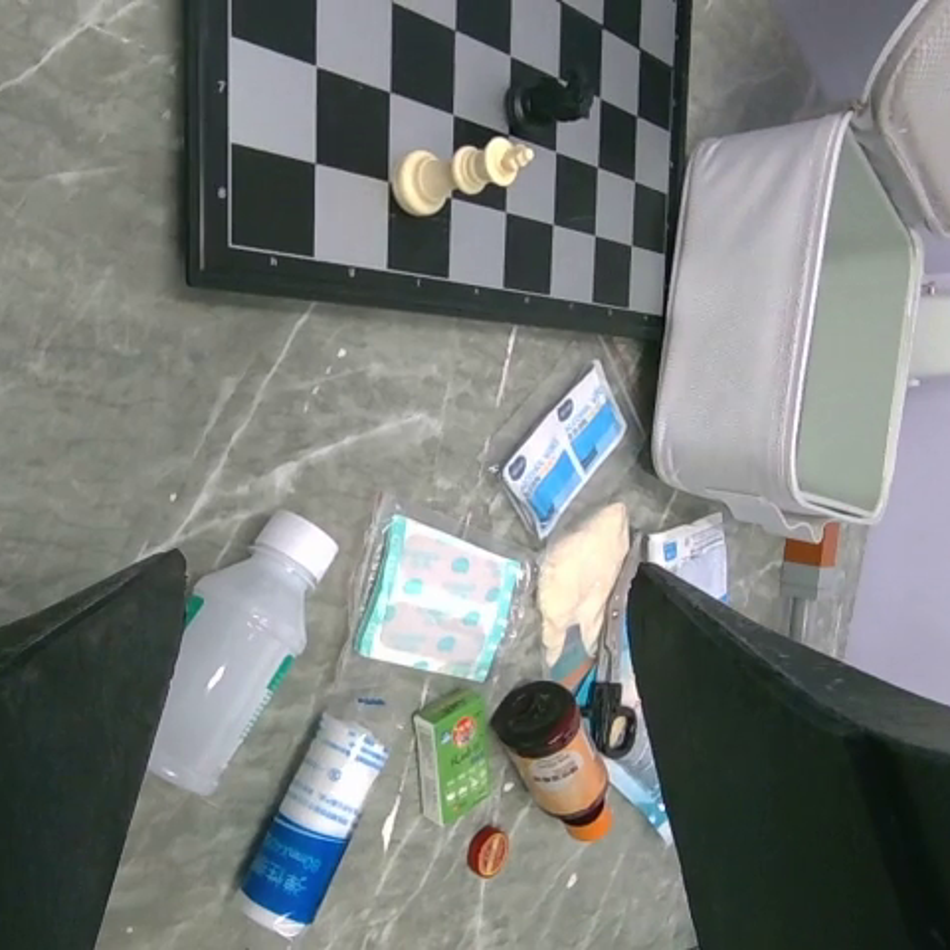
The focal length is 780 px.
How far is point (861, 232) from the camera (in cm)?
57.1
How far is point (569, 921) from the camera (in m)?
0.493
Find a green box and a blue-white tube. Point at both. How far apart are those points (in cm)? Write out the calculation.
Green box: pixel (452, 753), depth ≈ 37.8 cm
Blue-white tube: pixel (309, 820), depth ≈ 31.3 cm
Difference in the image plane ≈ 6.0 cm
Depth difference = 37.8 − 31.3 = 6.5 cm
Total distance = √(difference in the image plane² + depth difference²) = √(6.0² + 6.5²) = 8.8 cm
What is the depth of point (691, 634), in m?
0.109
